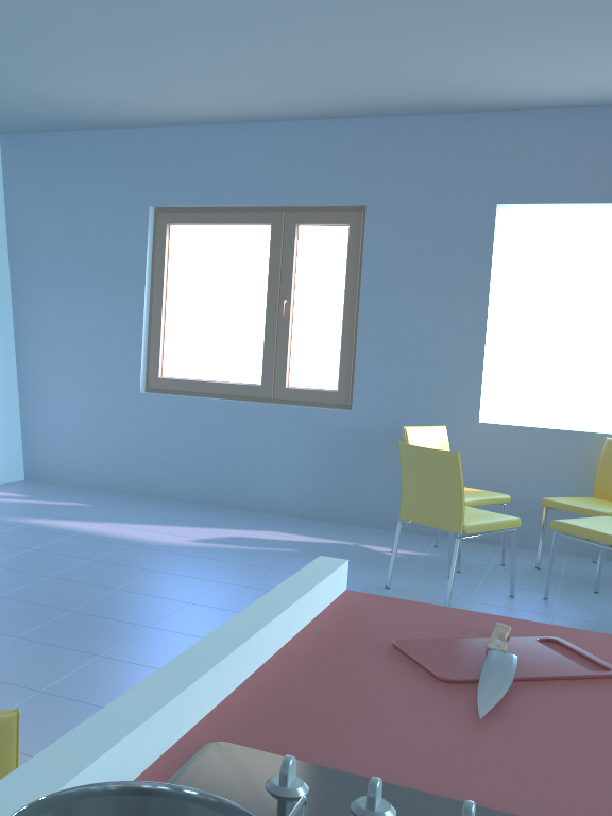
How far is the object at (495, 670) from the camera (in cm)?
121.7
